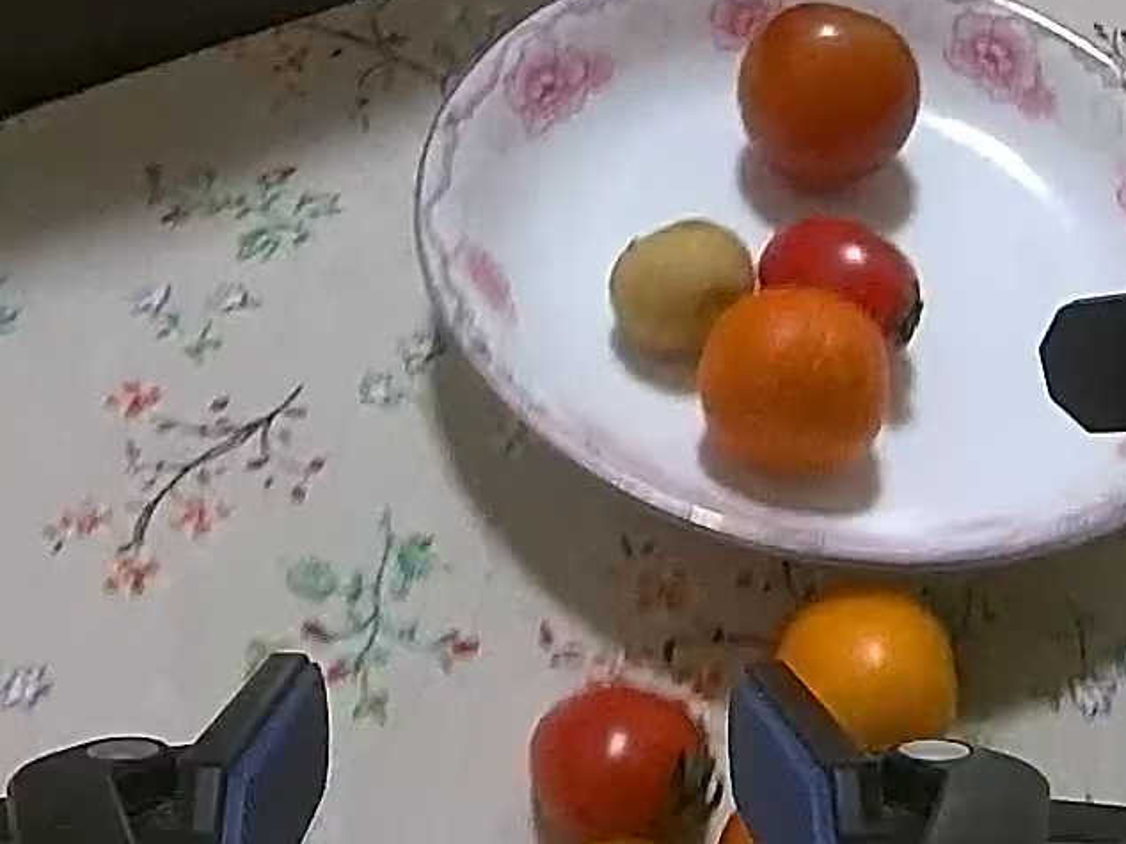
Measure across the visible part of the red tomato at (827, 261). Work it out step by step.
Actual size ≈ 3.3 cm
Edge pixels: (771, 238), (920, 300)
Size in pixels = √((920 - 771)² + (300 - 238)²) = 161 px
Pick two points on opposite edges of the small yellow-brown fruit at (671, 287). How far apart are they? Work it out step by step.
Actual size ≈ 3.0 cm
Edge pixels: (625, 342), (722, 228)
Size in pixels = √((722 - 625)² + (342 - 228)²) = 150 px
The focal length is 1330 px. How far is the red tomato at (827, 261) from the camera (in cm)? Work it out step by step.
Distance = focal length · actual size / size in pixels = 1330 · 3.3 / 161 = 27.3 cm
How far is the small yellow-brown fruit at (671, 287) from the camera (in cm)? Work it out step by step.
Distance = focal length · actual size / size in pixels = 1330 · 3.0 / 150 = 26.6 cm
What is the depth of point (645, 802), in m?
0.198
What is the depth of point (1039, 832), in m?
0.090
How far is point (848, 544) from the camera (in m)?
0.215
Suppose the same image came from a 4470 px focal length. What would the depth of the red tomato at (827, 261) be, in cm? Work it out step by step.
Distance = focal length · actual size / size in pixels = 4470 · 3.3 / 161 = 91.6 cm
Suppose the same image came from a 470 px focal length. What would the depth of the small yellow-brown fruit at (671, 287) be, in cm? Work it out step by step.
Distance = focal length · actual size / size in pixels = 470 · 3.0 / 150 = 9.4 cm
